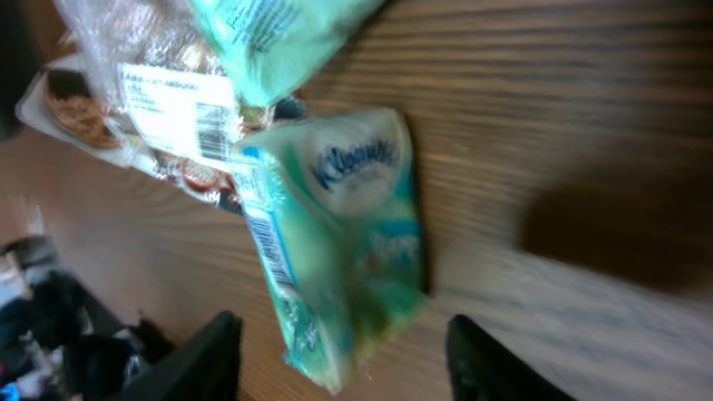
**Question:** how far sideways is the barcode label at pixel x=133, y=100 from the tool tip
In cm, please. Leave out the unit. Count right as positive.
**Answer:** -9.0

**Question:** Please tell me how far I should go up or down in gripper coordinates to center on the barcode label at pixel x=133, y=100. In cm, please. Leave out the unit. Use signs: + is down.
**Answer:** -4.7

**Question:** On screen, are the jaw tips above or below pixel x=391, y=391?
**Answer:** above

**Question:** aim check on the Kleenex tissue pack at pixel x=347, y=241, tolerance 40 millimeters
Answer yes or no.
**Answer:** yes

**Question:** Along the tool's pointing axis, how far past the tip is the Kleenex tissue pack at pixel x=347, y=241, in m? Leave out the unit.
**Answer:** 0.015

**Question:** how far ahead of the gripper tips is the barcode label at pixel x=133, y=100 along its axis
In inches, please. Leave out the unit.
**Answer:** 3.0

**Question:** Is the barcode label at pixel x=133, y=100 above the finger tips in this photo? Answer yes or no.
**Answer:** yes

